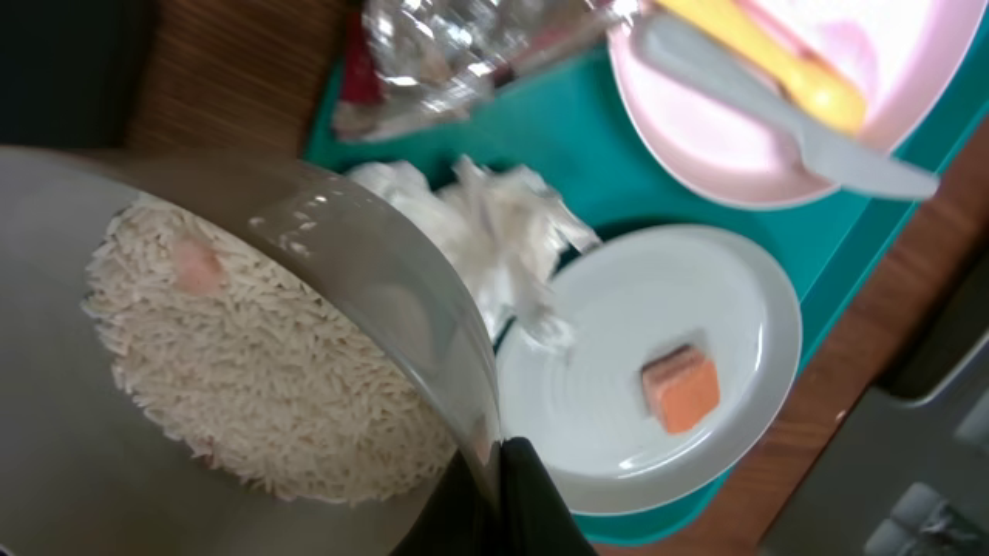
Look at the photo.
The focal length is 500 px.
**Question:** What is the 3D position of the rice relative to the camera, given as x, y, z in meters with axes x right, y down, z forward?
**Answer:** -0.055, 0.020, 0.112

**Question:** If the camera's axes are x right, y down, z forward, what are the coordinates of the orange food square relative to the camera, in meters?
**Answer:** 0.102, 0.060, 0.274

